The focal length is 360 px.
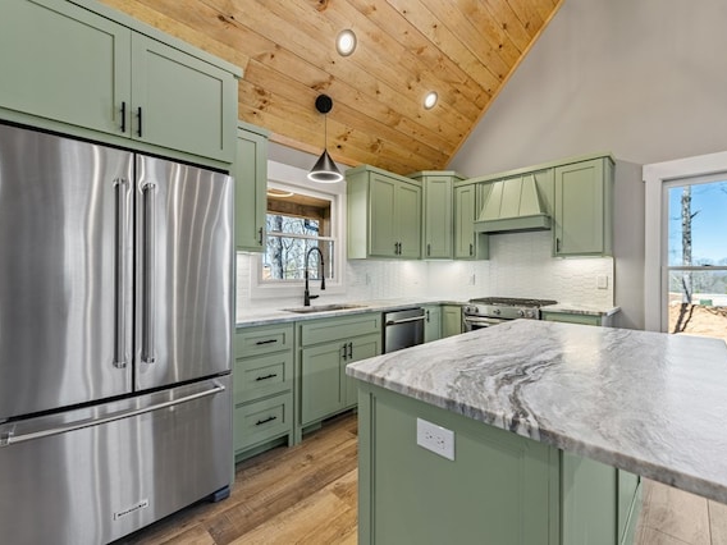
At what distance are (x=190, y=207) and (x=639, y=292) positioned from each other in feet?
12.4

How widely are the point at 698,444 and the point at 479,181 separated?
3.71 metres

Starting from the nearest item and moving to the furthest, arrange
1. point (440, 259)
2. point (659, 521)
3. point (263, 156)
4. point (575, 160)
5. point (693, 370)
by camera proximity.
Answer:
point (693, 370) → point (659, 521) → point (263, 156) → point (575, 160) → point (440, 259)

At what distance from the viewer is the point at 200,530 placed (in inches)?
72.7

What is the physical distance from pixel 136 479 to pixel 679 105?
4.77 metres

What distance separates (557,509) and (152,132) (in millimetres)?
2159

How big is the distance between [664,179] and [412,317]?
264 centimetres

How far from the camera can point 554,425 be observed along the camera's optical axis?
30.2 inches

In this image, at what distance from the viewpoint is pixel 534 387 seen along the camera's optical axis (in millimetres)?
1011

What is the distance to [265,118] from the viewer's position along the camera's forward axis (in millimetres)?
3094

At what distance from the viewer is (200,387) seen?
1933 millimetres

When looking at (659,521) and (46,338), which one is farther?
(659,521)

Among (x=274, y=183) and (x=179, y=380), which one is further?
(x=274, y=183)

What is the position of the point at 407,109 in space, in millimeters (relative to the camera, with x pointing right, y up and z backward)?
(465, 1697, -3678)

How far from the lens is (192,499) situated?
1.91 m

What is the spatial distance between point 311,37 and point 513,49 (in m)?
2.40

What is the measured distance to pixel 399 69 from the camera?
3.28 meters

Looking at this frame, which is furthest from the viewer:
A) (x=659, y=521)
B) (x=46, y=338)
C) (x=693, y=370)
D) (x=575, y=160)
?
(x=575, y=160)

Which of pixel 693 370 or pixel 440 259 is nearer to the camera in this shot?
pixel 693 370

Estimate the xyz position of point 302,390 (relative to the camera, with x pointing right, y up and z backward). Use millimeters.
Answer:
(-458, -901, -2727)

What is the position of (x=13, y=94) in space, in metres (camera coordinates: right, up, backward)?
(-1.37, 0.70, -1.45)

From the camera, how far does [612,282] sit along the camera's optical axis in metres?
3.37

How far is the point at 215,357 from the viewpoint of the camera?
78.5 inches
